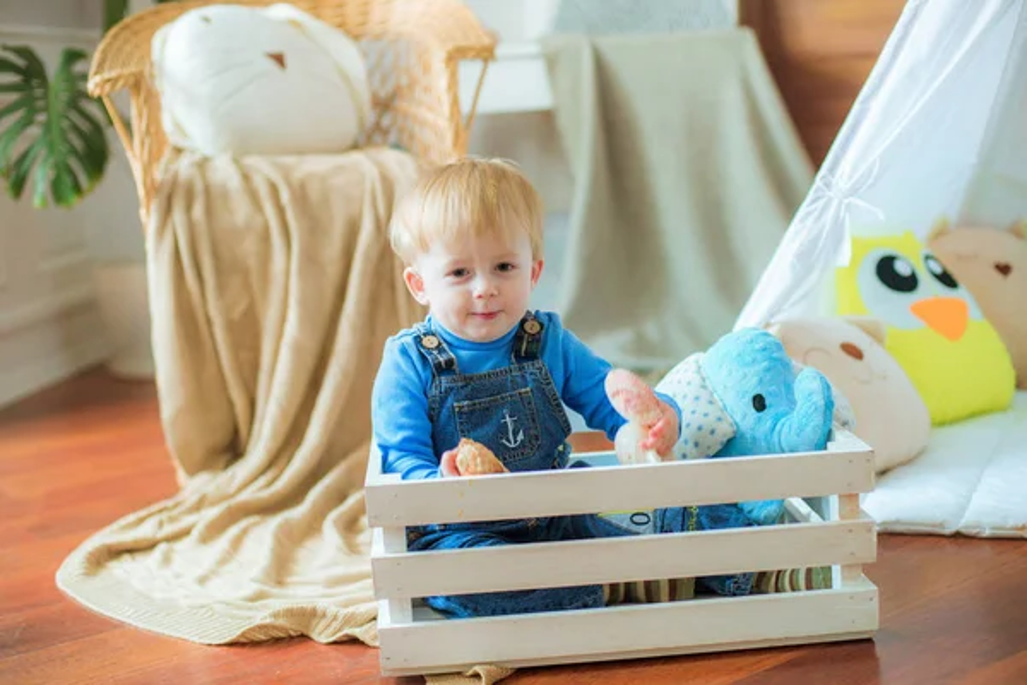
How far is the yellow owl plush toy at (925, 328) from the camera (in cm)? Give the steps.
Edge pixels: (851, 239), (1000, 410)
Actual span ≈ 35.0 cm
Span in pixels = sqrt((1000 - 851)^2 + (410 - 239)^2) = 227 px
Focal length ≈ 1250 px
Depth = focal length * actual span / span in pixels = 1250 * 35.0 / 227 = 192.7 cm
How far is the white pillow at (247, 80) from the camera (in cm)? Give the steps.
Edge pixels: (154, 79), (368, 79)
Actual span ≈ 37.0 cm
Span in pixels = 368 - 154 = 214 px
Depth = focal length * actual span / span in pixels = 1250 * 37.0 / 214 = 216.1 cm
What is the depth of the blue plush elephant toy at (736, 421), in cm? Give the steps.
Edge pixels: (746, 329), (771, 524)
Actual span ≈ 23.4 cm
Span in pixels = sqrt((771 - 746)^2 + (524 - 329)^2) = 197 px
Depth = focal length * actual span / span in pixels = 1250 * 23.4 / 197 = 148.5 cm
